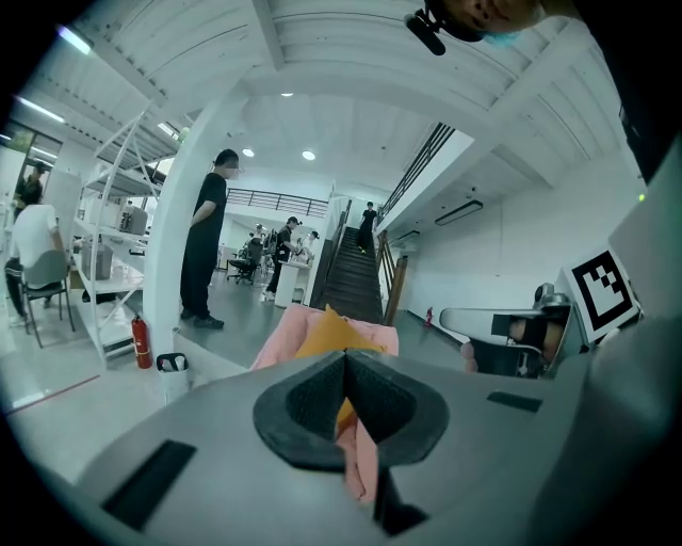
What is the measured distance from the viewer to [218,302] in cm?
196.5

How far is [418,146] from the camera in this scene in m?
4.257

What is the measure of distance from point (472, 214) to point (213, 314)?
4.540 m

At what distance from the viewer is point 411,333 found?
9.275ft

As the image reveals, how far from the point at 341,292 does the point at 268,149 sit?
21.005 feet

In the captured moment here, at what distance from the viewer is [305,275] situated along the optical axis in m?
2.901

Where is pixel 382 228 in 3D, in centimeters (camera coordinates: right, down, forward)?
(130.2, -142.5, 501.3)

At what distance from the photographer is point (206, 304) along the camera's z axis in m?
1.294

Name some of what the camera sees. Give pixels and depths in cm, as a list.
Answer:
- person (203,246): 110.8 cm
- cushion (333,335): 68.3 cm

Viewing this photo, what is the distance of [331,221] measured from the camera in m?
3.098

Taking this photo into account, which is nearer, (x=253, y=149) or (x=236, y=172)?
(x=236, y=172)

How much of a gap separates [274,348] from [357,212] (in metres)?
6.918

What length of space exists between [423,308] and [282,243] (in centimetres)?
372.8

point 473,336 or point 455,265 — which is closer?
point 473,336

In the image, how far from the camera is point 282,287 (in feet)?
8.401

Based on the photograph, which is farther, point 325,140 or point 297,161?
point 297,161

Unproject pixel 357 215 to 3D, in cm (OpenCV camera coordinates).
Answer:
(69.4, -250.3, 682.5)

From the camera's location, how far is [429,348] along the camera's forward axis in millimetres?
2259
